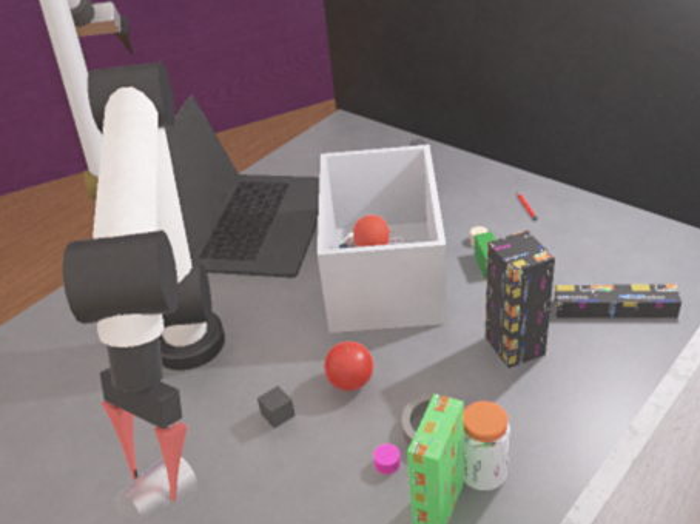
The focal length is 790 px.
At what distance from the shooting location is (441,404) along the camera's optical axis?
971mm

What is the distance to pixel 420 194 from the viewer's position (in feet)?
4.959

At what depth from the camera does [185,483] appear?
1.010 metres

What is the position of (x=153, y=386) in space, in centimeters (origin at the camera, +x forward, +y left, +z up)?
(92.6, 23.1, -14.6)

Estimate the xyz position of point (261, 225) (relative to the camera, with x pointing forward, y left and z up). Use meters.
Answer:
(1.578, 0.177, 0.072)

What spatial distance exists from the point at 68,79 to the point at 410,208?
0.655m

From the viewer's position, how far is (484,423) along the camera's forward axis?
100.7cm

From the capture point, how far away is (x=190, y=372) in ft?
4.247

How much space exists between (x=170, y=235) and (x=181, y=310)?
12.0 cm

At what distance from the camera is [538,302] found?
116.9 centimetres

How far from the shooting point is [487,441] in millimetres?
997

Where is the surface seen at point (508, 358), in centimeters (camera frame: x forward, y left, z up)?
(122.3, -24.7, -15.1)

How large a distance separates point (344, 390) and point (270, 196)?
57.7 centimetres

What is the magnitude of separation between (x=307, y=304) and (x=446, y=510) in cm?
50.4

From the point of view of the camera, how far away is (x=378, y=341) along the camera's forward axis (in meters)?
1.310

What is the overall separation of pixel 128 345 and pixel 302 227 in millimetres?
710

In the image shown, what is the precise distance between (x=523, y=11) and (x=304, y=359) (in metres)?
0.759

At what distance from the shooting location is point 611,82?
55.99 inches
